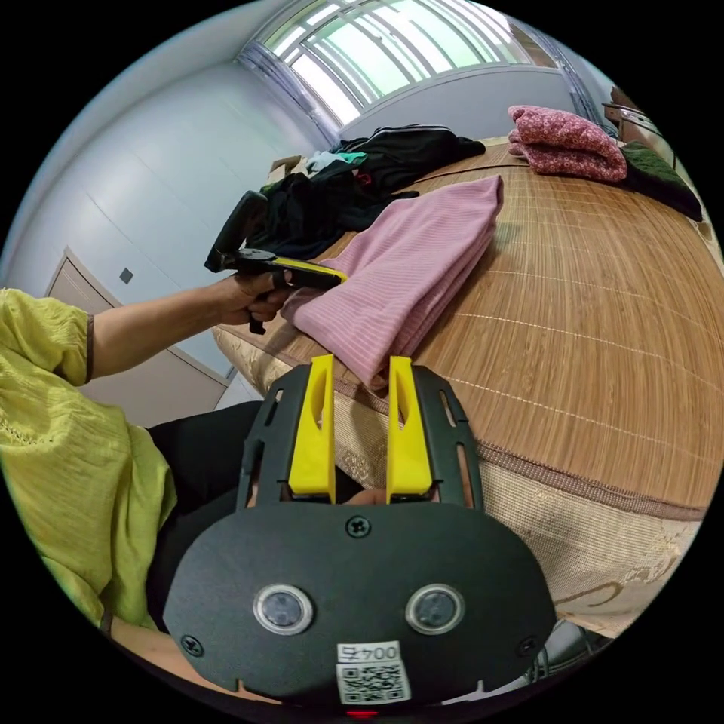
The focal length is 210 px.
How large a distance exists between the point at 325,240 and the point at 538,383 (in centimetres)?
85.6

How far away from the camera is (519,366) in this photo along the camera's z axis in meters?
0.172

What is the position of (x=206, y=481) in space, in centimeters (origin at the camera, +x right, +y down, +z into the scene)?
(-30.0, 22.2, 30.9)

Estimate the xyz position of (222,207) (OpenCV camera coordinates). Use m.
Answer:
(-1.648, -1.908, 1.765)

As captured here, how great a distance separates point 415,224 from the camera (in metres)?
0.341

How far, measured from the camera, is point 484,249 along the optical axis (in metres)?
0.245

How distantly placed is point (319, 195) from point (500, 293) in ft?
2.709

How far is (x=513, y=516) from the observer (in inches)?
4.47

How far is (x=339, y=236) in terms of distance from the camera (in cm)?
74.1

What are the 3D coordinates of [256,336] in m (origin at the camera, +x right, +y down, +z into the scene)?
(-0.309, -0.091, 0.578)

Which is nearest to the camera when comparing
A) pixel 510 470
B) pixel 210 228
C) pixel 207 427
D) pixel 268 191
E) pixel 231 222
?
pixel 510 470

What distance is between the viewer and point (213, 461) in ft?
1.064

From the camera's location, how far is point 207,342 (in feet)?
7.012

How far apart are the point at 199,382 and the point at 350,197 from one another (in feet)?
8.155

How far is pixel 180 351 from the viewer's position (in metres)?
1.855

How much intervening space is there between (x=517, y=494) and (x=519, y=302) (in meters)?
0.209

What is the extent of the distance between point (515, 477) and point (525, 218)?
1.476 ft

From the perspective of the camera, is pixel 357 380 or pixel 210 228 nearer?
pixel 357 380

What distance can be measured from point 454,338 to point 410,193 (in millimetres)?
683

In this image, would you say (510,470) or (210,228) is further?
(210,228)

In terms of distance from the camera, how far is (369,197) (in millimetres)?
699

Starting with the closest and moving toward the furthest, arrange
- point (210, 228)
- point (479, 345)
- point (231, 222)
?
point (479, 345), point (231, 222), point (210, 228)

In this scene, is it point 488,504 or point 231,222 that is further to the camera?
point 231,222
